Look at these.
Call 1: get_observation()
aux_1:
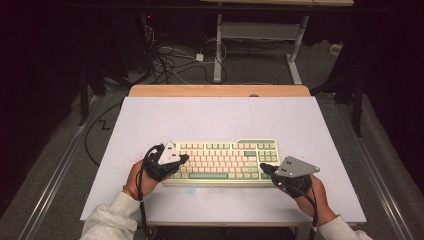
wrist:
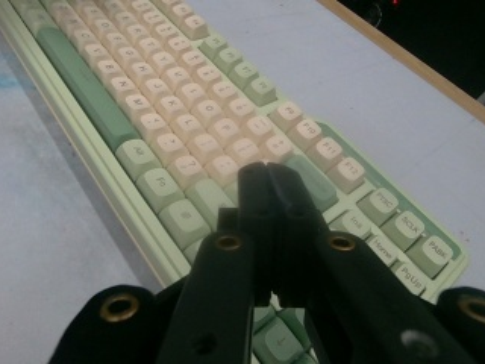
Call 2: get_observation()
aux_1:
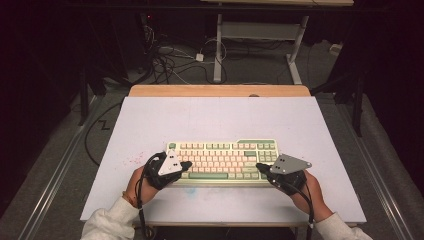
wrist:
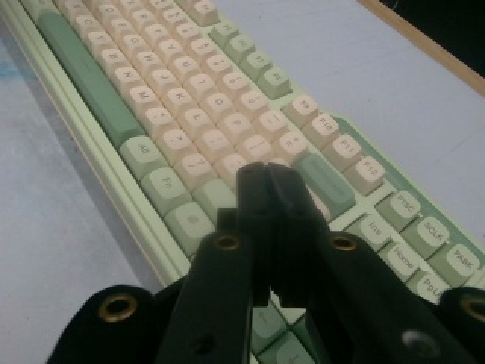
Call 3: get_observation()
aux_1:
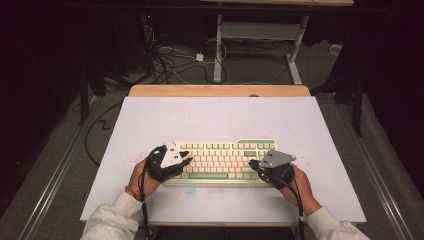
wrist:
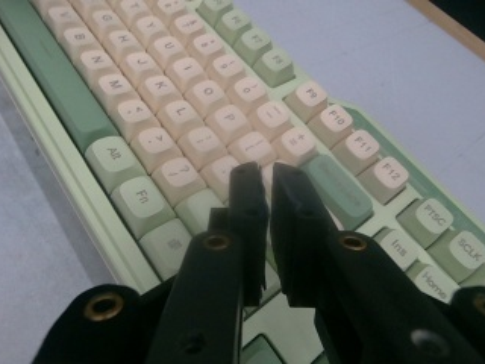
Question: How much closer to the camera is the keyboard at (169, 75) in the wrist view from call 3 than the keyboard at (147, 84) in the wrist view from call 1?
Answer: 4.1 cm.

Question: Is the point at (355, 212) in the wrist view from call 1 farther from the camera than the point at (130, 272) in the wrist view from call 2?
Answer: Yes.

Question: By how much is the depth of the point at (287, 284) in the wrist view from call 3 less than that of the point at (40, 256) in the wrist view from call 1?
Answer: 7.8 cm.

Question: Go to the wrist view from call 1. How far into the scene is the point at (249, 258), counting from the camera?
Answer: Around 6.8 cm.

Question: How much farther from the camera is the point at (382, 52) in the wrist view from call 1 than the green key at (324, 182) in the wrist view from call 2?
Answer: 23.6 cm.

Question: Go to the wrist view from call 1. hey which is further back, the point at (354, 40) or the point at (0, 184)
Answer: The point at (354, 40).

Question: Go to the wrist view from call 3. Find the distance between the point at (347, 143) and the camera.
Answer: Around 16.1 cm.

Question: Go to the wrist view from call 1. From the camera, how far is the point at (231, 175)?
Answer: Around 18.5 cm.

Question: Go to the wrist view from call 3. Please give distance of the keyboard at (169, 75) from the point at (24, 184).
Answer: Around 8.7 cm.

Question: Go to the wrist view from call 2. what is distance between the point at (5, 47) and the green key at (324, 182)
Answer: Around 23.3 cm.

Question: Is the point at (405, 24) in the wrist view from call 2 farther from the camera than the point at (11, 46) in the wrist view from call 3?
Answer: Yes.

